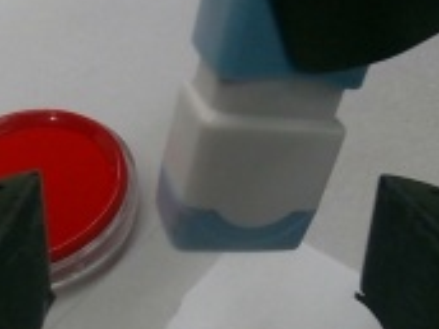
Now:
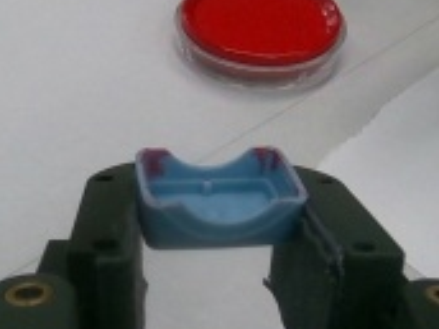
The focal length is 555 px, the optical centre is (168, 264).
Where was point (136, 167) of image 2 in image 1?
moved
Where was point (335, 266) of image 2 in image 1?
on the gripper
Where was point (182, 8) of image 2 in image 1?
out of view
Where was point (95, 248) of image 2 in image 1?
on the gripper
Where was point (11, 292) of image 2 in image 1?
on the gripper
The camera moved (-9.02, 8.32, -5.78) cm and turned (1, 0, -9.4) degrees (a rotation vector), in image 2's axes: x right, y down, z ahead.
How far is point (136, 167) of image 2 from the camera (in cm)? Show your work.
Match in image 1: it moved, so can't triangulate
Depth by eye ≈ 11.3 cm
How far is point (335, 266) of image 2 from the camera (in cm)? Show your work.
Match in image 1: it moves with the camera, so can't triangulate
Depth by eye ≈ 8.3 cm
